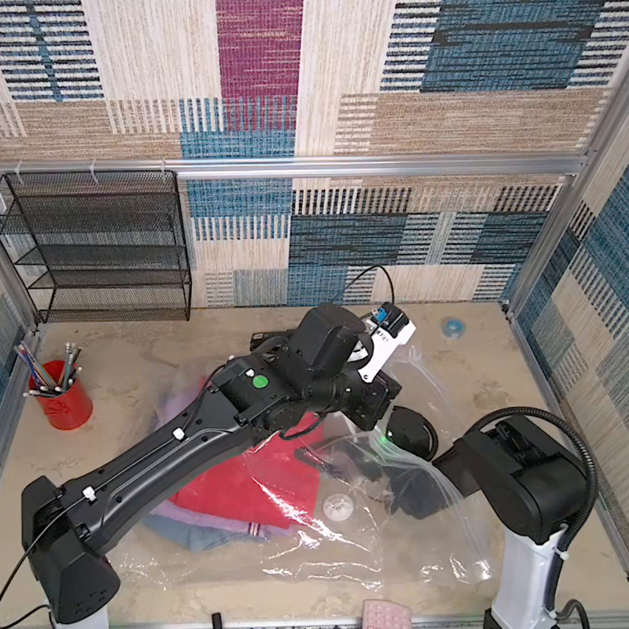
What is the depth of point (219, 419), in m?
0.485
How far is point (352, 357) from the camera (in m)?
0.537
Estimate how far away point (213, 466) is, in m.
0.486
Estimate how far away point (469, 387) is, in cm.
109.0
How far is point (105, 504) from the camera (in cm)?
44.2
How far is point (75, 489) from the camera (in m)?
0.454
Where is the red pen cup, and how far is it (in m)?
(70, 410), 0.986 m
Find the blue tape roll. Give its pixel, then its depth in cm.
(454, 328), 118.5 cm
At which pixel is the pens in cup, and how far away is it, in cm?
(69, 369), 94.0 cm
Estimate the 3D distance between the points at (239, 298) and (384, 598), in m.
0.731
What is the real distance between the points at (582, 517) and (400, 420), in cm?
30.6
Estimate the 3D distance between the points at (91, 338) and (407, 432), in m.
0.764
